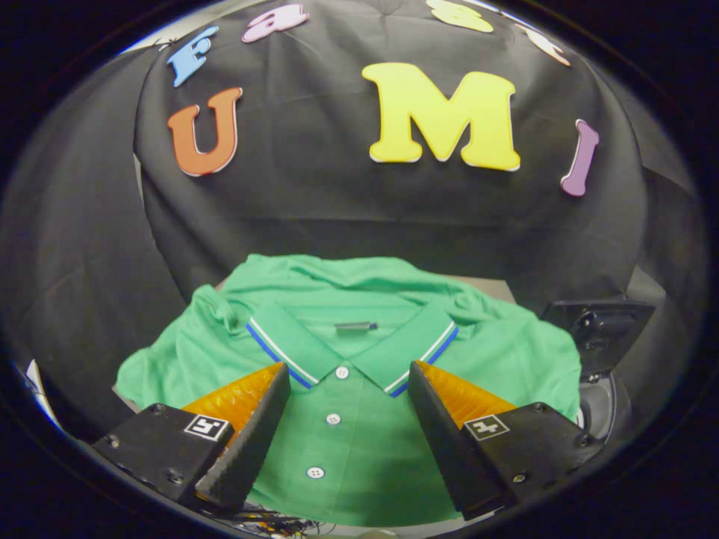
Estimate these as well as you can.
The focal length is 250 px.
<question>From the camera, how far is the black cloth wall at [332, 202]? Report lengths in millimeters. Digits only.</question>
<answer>618</answer>
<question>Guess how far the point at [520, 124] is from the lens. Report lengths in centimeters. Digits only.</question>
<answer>39.5</answer>
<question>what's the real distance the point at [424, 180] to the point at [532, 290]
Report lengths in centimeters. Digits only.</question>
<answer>59.9</answer>
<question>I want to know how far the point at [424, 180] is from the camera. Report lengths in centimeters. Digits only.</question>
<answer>54.5</answer>
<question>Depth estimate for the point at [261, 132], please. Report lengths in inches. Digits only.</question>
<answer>20.1</answer>
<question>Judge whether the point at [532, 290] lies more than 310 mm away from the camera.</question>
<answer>Yes</answer>
